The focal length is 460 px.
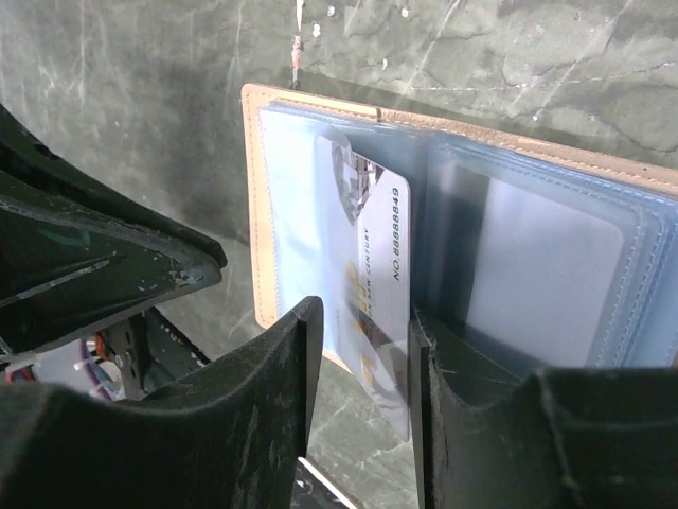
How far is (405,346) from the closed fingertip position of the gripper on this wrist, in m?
0.02

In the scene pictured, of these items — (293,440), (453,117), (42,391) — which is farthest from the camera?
(453,117)

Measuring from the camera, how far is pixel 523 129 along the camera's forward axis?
11.3 cm

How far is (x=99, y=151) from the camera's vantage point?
1.015 ft

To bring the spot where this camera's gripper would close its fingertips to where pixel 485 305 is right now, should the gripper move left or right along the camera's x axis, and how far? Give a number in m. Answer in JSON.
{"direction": "right", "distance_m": 0.031}

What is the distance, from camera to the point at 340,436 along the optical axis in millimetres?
212

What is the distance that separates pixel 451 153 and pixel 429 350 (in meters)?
0.05

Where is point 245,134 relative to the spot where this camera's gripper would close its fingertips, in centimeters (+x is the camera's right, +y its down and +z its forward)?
(-4.6, -6.6, 4.0)

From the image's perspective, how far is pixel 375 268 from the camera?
5.19 inches

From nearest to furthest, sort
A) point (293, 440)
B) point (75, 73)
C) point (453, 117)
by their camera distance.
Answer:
point (293, 440) → point (453, 117) → point (75, 73)

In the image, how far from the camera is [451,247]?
0.12m

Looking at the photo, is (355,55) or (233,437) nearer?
(233,437)

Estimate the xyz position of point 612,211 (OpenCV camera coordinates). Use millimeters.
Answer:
(59, -9, 93)

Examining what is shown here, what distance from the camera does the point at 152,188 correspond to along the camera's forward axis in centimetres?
27.1

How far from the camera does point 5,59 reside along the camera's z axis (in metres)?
0.39

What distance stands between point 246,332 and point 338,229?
0.389 ft

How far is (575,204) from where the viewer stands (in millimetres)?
98

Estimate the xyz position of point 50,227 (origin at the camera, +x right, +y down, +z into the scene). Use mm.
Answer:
(-105, -10, 178)

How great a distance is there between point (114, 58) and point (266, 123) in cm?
14.3

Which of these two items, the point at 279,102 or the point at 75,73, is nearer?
the point at 279,102

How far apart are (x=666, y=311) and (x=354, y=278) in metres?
0.08

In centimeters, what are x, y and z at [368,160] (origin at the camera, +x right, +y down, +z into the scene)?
(0.8, -2.5, 12.1)

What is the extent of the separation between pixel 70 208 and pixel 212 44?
8.5 centimetres

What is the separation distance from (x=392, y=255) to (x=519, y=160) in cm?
4.0

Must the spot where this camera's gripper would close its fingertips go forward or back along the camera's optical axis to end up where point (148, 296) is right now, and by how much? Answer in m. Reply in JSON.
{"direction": "forward", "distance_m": 0.046}

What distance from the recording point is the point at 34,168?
18.4cm

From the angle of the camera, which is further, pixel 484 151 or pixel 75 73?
pixel 75 73
